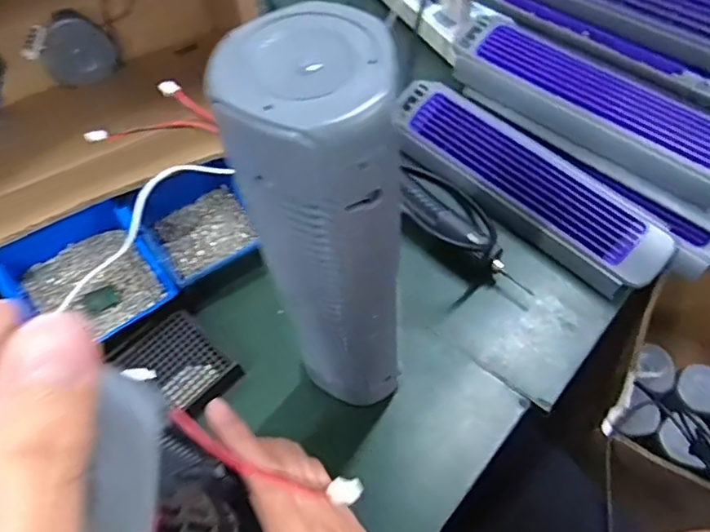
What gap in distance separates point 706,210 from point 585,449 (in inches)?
13.13

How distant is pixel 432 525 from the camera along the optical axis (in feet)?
1.49

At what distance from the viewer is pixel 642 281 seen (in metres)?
0.51

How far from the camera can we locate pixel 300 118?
0.746 ft

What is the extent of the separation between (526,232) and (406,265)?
11.9 cm

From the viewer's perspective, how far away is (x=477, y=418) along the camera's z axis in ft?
1.58

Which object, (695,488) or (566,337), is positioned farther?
(695,488)

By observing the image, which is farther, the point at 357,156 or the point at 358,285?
the point at 358,285

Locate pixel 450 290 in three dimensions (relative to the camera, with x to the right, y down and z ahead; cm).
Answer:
(8.9, 2.2, 54.3)

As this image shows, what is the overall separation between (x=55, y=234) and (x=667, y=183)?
567 millimetres

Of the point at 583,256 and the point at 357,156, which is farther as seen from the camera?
the point at 583,256

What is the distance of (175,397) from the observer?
1.567ft

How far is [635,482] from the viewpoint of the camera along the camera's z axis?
27.23 inches

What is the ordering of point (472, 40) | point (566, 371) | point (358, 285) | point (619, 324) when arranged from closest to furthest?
point (358, 285)
point (566, 371)
point (472, 40)
point (619, 324)

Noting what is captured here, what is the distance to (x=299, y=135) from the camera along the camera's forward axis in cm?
22.4

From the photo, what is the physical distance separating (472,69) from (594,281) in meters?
0.25

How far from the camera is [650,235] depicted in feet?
1.66

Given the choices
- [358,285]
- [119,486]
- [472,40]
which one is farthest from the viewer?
[472,40]

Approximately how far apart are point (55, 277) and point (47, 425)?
452 mm

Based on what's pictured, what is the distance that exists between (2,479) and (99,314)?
0.42m

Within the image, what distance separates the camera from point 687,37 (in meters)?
0.54

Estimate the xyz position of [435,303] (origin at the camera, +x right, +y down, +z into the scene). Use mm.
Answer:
(74, 35, 537)

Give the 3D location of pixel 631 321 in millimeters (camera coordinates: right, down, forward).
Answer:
(325, 66, 687)
